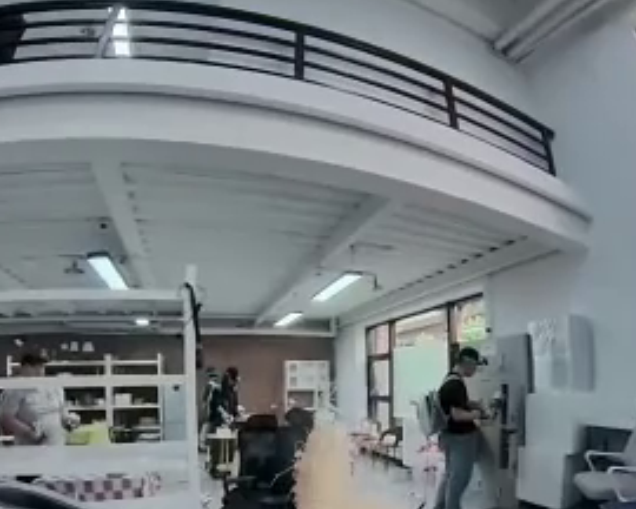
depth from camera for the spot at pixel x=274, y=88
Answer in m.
2.11 m

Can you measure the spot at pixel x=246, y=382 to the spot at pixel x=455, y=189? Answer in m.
3.67 m

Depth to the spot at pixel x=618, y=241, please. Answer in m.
2.78 m

